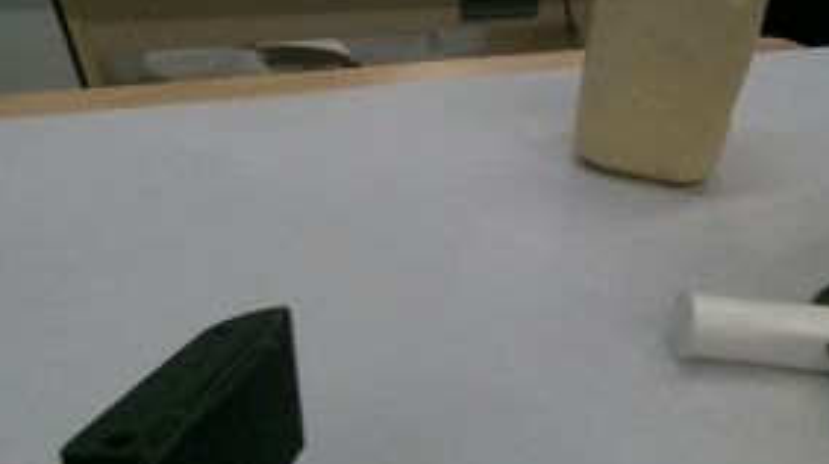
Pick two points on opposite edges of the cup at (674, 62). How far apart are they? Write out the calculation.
Actual size ≈ 8.1 cm
Edges: (585, 47), (744, 75)
Size in pixels = sqrt((744 - 585)^2 + (75 - 47)^2) = 161 px
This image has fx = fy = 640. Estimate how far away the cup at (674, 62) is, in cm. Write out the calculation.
Depth = focal length * actual size / size in pixels = 640 * 8.1 / 161 = 32.2 cm
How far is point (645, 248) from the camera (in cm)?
30.9
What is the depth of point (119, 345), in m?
0.230
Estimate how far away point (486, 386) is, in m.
0.229
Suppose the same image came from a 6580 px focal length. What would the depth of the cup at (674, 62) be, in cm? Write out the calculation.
Depth = focal length * actual size / size in pixels = 6580 * 8.1 / 161 = 331.0 cm
